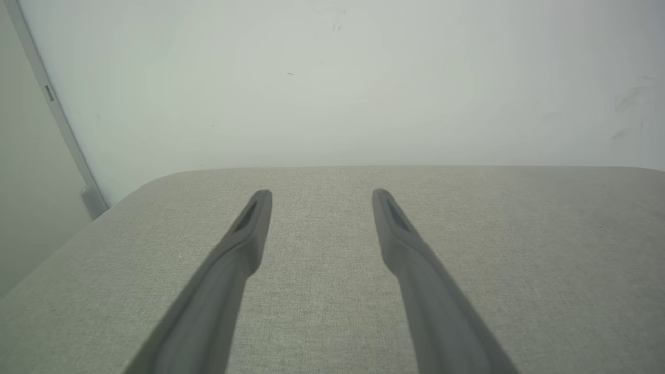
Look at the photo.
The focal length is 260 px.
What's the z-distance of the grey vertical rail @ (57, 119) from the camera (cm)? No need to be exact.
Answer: Approx. 62 cm.
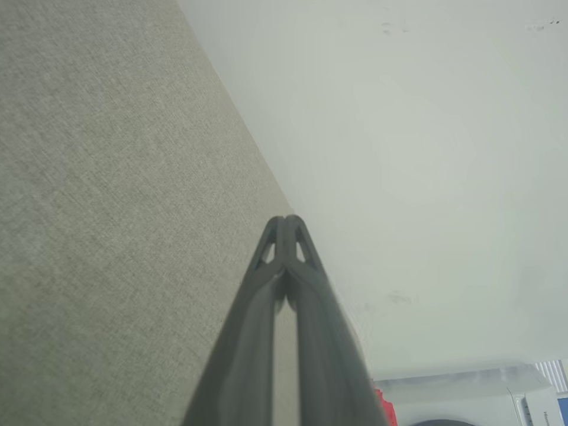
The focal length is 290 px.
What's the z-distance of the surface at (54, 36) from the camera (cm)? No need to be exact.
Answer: Approx. 17 cm.
